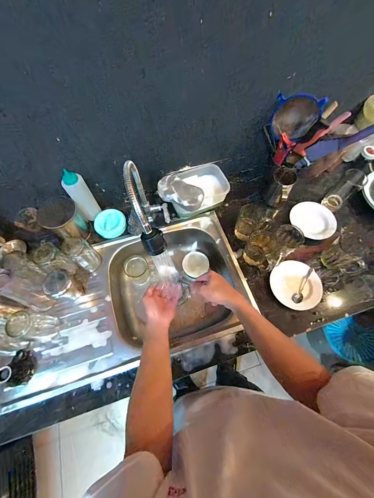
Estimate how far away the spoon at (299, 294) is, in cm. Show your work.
Edges: (314, 269), (294, 303)
Physical span across the view ~ 11.5 cm
Apparent span = sqrt((314 - 294)**2 + (303 - 269)**2) = 39 px
Focal length ~ 220 px
Distance = focal length * physical span / apparent span = 220 * 11.5 / 39 = 64.9 cm
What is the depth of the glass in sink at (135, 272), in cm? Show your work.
Edges: (136, 255), (136, 285)
Physical span across the view ~ 10.2 cm
Apparent span = 285 - 255 = 30 px
Distance = focal length * physical span / apparent span = 220 * 10.2 / 30 = 74.8 cm
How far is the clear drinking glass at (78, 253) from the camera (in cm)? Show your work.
Edges: (64, 239), (99, 267)
Physical span across the view ~ 13.3 cm
Apparent span = sqrt((99 - 64)**2 + (267 - 239)**2) = 45 px
Distance = focal length * physical span / apparent span = 220 * 13.3 / 45 = 65.0 cm
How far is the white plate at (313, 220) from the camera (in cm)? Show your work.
Edges: (289, 220), (336, 220)
Physical span across the view ~ 15.8 cm
Apparent span = 336 - 289 = 47 px
Distance = focal length * physical span / apparent span = 220 * 15.8 / 47 = 74.0 cm
